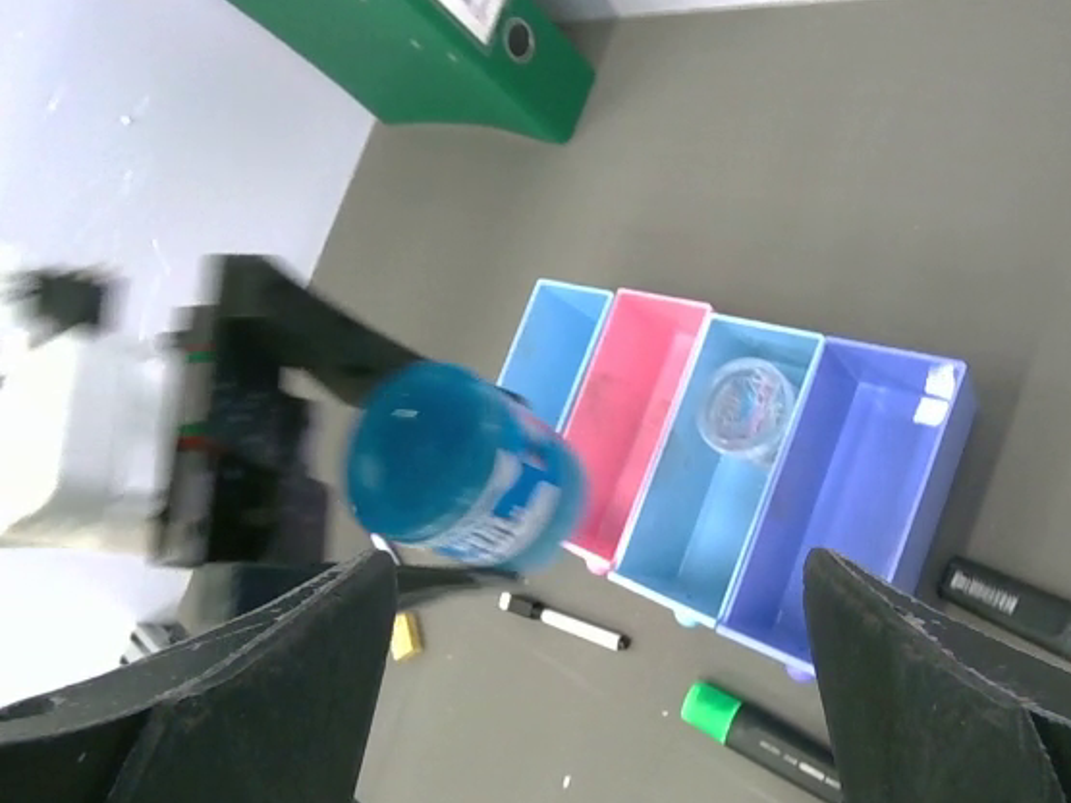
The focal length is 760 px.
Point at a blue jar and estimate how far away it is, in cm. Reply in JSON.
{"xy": [456, 473], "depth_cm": 24.4}
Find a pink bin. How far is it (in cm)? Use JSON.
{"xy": [649, 340], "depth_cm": 52.2}
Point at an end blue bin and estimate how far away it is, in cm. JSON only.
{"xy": [564, 315], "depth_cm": 55.5}
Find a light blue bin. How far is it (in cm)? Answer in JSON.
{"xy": [680, 556], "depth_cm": 49.4}
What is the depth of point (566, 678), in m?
0.530
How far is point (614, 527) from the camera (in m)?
0.534
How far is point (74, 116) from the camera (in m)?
0.691
